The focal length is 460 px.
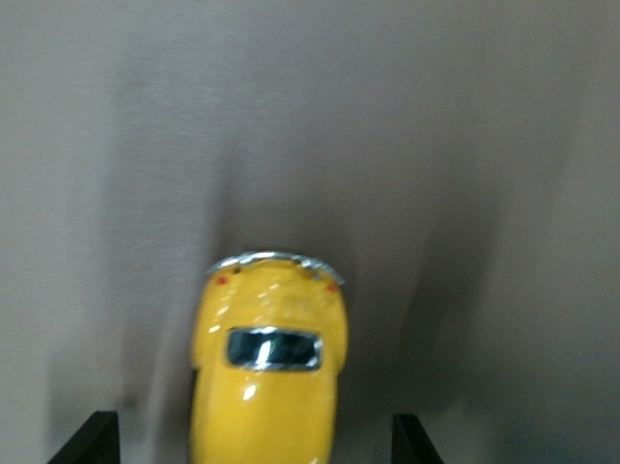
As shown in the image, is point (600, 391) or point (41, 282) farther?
point (600, 391)

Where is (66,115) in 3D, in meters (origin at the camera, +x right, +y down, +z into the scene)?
(-0.069, -0.033, 0.128)

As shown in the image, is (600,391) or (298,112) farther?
(600,391)

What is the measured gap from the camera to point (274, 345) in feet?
0.388

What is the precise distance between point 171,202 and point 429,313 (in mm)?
87

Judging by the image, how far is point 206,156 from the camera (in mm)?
133

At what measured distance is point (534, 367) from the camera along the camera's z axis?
0.152m

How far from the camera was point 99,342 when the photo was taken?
136mm

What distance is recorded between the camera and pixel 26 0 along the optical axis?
0.124 m

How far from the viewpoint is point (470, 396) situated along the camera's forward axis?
0.500 feet

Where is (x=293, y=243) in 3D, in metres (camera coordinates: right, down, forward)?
(-0.005, 0.004, 0.140)

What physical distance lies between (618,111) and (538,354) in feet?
0.258

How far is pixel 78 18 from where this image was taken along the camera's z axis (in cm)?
12.6

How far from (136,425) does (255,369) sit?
5.4cm

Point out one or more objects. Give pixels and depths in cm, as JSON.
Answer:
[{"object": "yellow beetle car", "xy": [265, 403], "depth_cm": 11.6}]

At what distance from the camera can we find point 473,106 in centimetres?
14.0

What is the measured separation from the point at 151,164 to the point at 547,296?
128 millimetres
